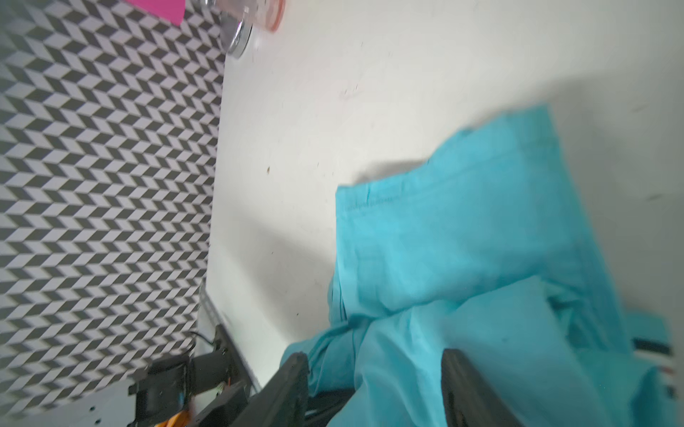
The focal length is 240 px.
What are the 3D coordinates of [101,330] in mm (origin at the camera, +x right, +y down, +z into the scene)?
(-589, 238, 557)

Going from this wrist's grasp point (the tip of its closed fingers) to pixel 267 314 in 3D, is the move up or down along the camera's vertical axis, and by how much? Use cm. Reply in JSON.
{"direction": "down", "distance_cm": 8.3}

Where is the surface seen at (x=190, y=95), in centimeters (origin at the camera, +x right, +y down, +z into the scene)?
(-37.4, -26.9, 54.7)

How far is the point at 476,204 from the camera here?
0.13 m

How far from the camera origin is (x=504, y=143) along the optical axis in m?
0.13

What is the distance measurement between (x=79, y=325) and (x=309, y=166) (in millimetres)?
668

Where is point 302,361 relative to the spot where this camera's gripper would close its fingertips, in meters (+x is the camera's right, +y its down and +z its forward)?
(-0.023, -0.004, -0.009)

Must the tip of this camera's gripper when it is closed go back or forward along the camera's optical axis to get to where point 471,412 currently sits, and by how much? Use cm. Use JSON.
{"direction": "back", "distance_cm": 3.0}

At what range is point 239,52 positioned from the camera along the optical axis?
1.533ft

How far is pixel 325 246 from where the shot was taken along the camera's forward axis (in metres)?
0.26

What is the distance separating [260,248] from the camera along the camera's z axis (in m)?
0.39

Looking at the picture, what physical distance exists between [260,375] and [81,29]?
644 millimetres

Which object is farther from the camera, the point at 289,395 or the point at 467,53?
the point at 467,53

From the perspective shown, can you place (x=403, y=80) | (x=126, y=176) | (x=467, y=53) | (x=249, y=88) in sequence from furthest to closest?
1. (x=126, y=176)
2. (x=249, y=88)
3. (x=403, y=80)
4. (x=467, y=53)

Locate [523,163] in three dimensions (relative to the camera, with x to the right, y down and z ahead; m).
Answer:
(0.086, -0.027, 0.121)

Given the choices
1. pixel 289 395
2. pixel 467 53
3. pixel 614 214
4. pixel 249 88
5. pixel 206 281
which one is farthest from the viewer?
pixel 206 281

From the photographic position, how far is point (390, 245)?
0.572 ft

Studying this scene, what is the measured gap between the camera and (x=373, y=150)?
8.49 inches

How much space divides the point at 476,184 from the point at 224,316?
552 mm

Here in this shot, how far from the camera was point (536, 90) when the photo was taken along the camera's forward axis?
13.2 cm

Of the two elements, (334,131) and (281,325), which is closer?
(334,131)

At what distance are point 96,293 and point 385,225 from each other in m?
0.71

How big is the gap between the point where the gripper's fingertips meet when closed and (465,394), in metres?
0.04

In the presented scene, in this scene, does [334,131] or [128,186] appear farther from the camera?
[128,186]

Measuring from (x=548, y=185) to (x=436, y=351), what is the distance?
93 mm

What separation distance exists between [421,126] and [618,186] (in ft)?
0.37

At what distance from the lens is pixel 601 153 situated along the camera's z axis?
114 mm
